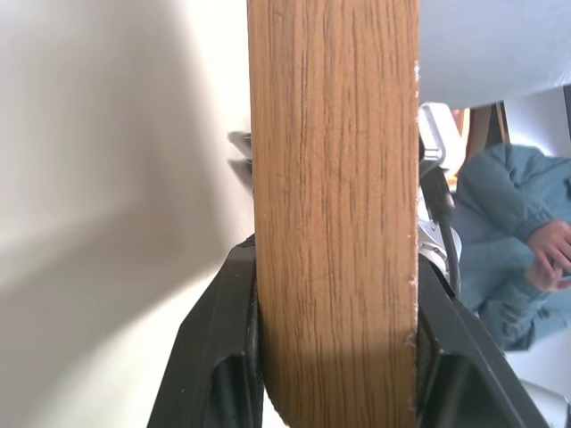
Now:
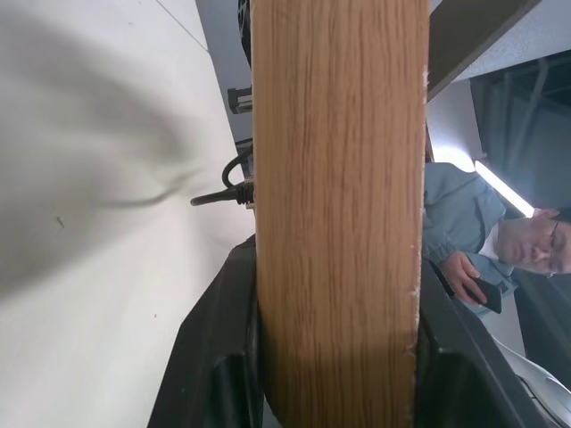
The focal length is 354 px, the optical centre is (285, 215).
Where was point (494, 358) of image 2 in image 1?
on the gripper
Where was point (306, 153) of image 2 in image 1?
moved
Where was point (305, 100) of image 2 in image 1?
moved
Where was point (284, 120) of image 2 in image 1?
moved
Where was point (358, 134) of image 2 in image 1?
moved
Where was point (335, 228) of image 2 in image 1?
moved
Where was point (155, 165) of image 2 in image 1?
hidden
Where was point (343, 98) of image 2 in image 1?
moved
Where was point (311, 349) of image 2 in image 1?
moved
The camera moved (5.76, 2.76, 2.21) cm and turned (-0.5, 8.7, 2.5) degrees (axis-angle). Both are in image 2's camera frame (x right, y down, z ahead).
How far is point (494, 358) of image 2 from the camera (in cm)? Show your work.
In image 1: it moves with the camera, so can't triangulate
Depth by eye ≈ 5.6 cm
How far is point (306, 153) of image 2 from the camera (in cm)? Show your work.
In image 1: it moved, so can't triangulate
Depth by eye ≈ 6.0 cm
